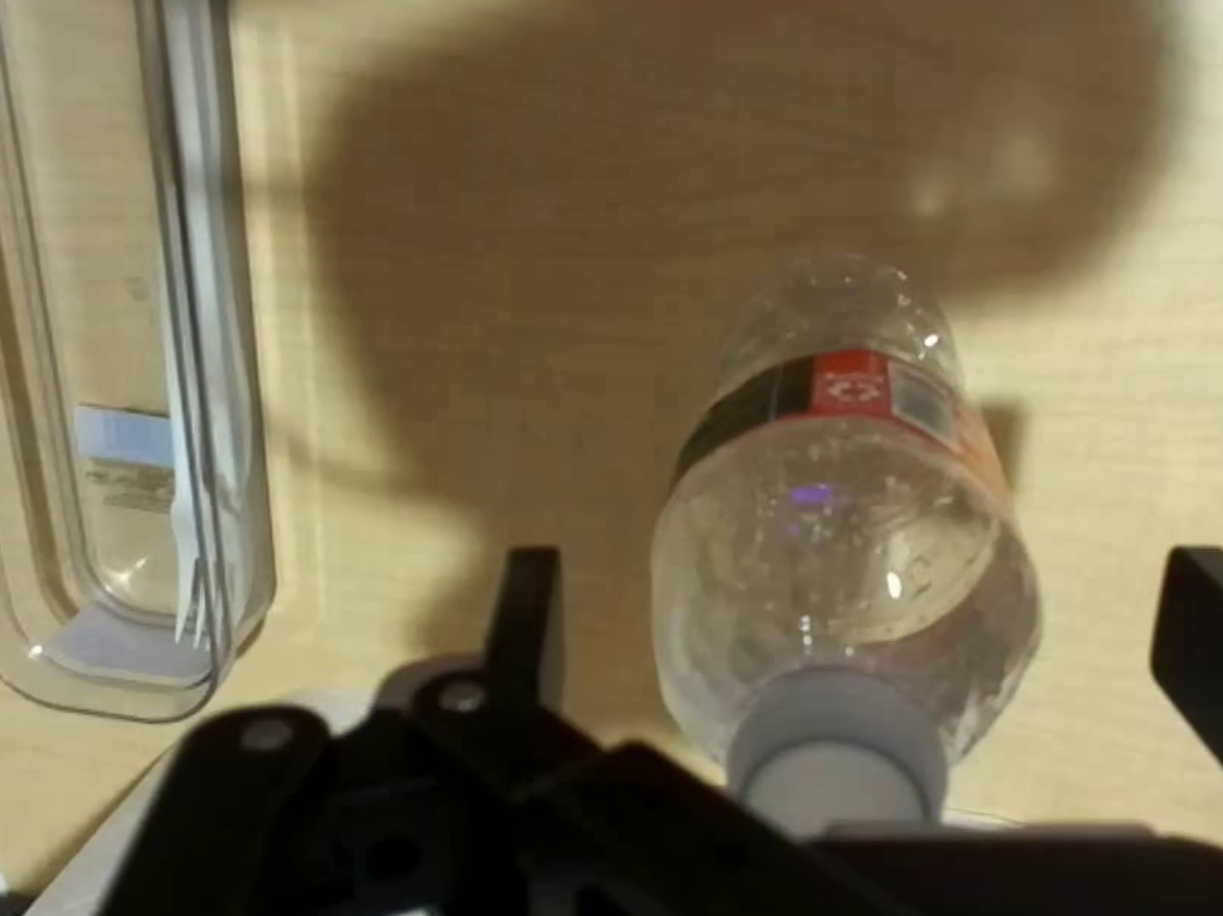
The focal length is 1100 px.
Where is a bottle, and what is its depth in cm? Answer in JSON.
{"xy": [844, 576], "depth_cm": 16.5}
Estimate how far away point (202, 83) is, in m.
0.310
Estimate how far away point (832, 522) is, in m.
0.168
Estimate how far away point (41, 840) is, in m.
0.455
